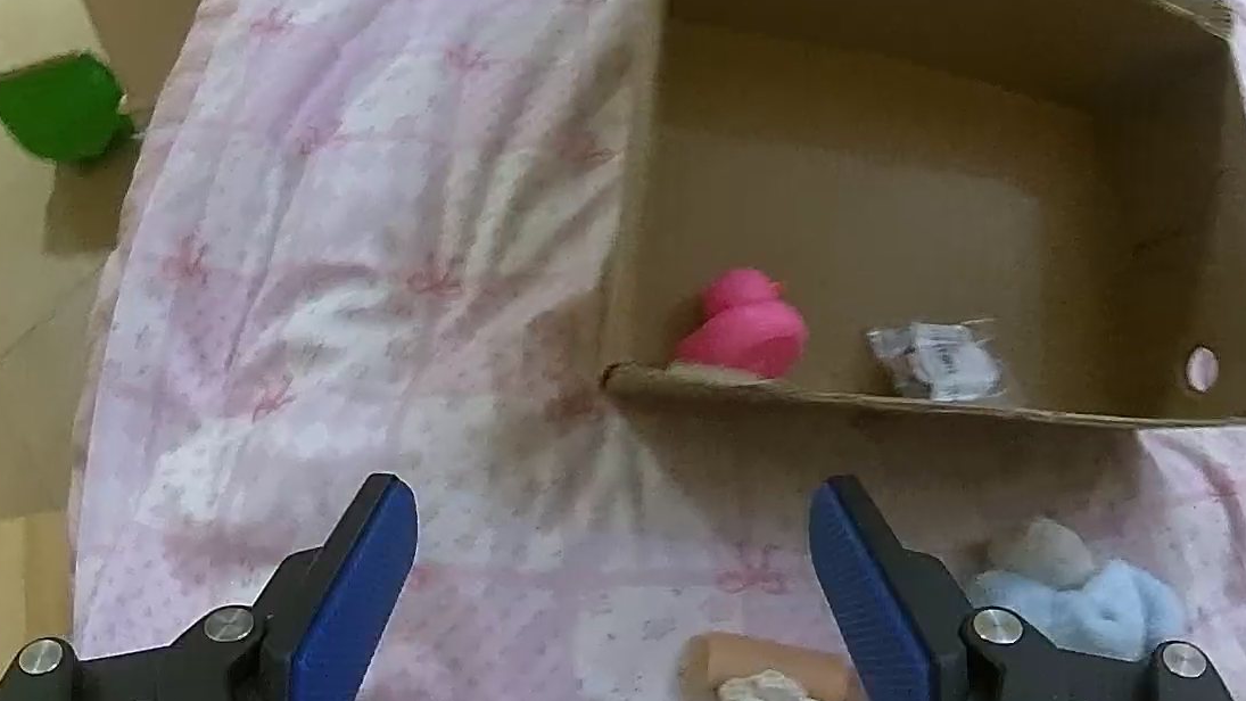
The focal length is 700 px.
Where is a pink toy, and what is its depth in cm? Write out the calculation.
Pixel: (756, 331)
Edges: (706, 313), (806, 332)
Size in pixels = √((806 - 706)² + (332 - 313)²) = 102 px
Actual size ≈ 3.8 cm
Distance = focal length × actual size / size in pixels = 700 × 3.8 / 102 = 26.1 cm
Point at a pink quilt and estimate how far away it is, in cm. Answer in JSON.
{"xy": [370, 229], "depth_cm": 29.5}
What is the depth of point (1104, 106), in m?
0.309
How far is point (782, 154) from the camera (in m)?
0.305
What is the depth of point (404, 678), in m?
0.202
